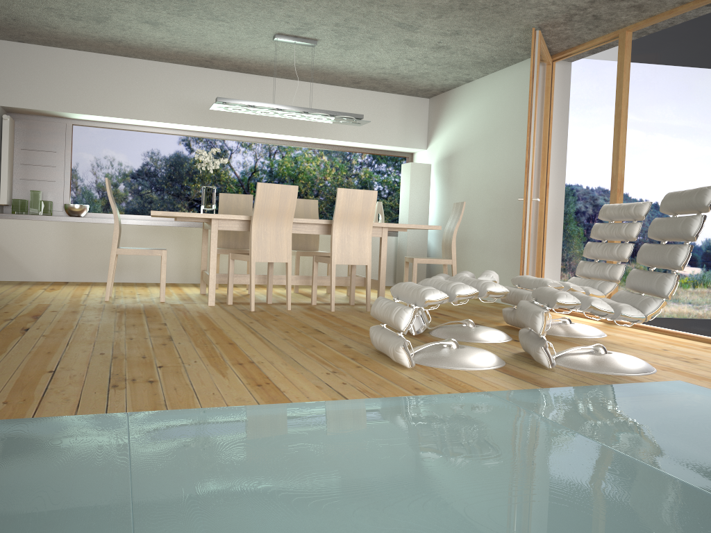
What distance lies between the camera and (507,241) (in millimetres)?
6275

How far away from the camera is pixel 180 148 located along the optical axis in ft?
24.0

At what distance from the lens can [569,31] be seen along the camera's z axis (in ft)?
17.2

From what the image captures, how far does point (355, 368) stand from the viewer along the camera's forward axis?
2.96 meters

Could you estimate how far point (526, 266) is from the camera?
518 centimetres

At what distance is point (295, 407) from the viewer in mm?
2257

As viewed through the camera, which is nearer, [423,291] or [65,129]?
[423,291]

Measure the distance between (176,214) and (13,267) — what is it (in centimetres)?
264

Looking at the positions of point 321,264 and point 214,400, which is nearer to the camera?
point 214,400

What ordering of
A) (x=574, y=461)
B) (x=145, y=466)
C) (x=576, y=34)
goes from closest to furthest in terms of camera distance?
(x=145, y=466)
(x=574, y=461)
(x=576, y=34)

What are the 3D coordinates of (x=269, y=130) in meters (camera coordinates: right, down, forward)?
(-1.01, -1.39, 7.26)

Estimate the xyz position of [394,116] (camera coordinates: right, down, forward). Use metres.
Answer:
(0.49, -1.67, 7.83)

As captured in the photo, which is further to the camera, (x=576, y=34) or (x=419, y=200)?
(x=419, y=200)

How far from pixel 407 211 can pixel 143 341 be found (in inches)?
181

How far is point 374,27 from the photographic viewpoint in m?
5.35

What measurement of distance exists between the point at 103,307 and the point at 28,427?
2903mm

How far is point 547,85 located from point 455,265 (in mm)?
1920

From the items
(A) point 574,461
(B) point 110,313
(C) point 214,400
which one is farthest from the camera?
(B) point 110,313

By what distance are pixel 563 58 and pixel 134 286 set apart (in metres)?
4.81

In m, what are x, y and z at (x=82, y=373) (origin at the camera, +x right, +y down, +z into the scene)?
(-1.16, 0.53, 2.62)

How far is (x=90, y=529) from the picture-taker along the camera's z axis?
1288 mm

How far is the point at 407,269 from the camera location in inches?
251

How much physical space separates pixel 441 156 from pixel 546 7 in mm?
3019
